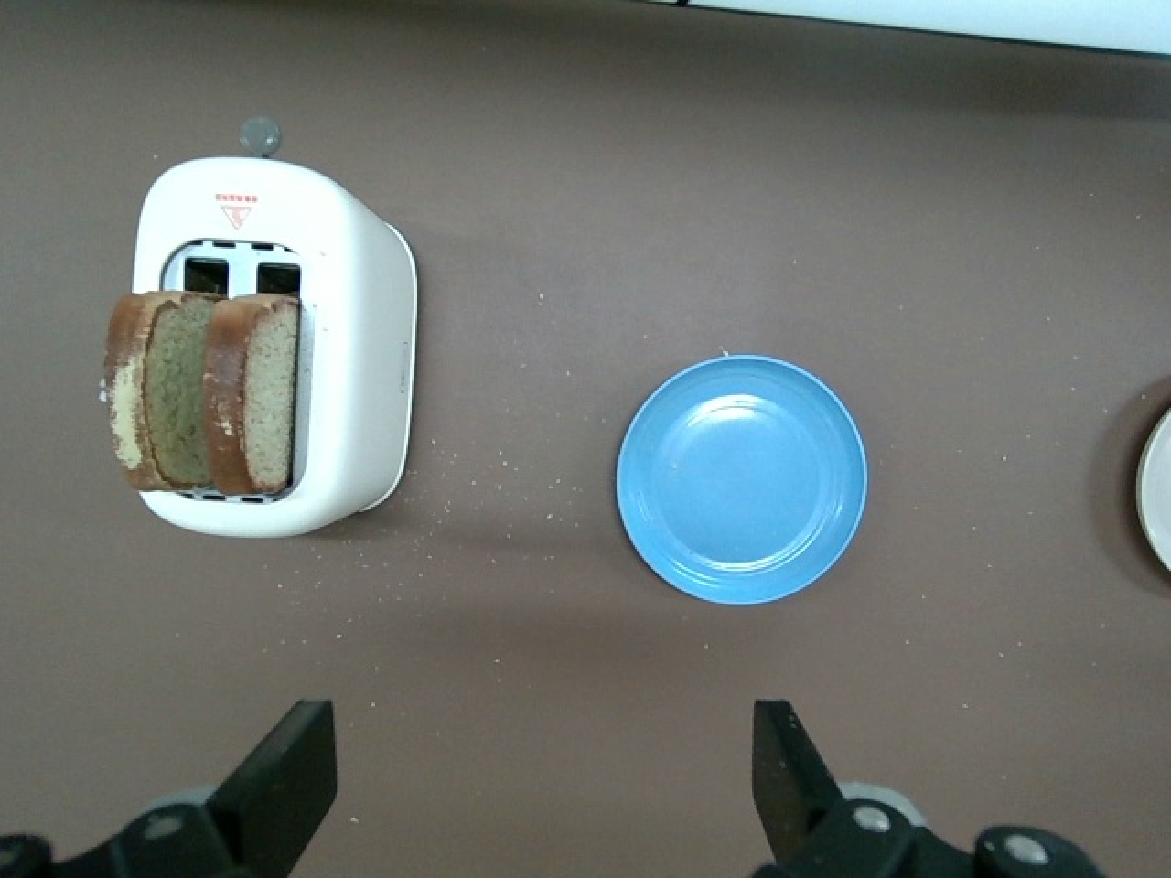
in this photo, which way does the blue plate at (x=741, y=458) have to slide to end up at the bread slice at (x=249, y=366): right or left?
(A) right
(B) left
(B)
Is the blue plate at (x=741, y=458) less than 160 mm wide from edge to edge?
(A) No
(B) Yes
(A)
Against the bread slice at (x=249, y=366) as a reference, what is the depth of the blue plate at (x=741, y=458) relative to the camera? Pick farther or closer.
(A) farther
(B) closer
(A)
